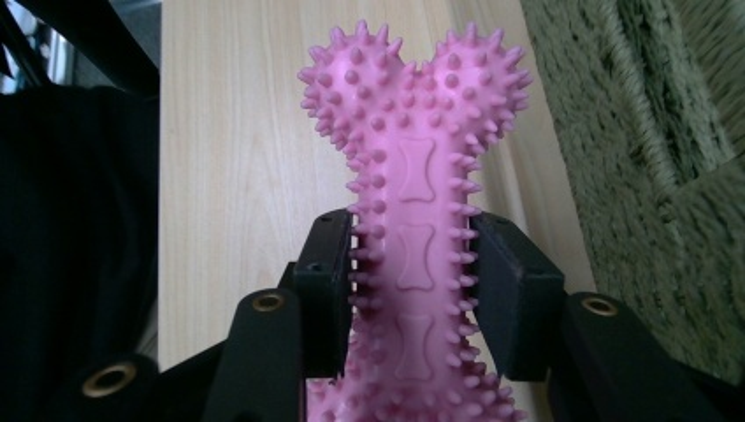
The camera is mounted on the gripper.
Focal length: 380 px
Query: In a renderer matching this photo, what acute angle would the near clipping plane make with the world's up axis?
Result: 74°
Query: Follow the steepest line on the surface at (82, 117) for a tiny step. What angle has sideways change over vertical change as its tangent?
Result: 65°
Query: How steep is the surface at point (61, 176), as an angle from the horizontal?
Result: 47°
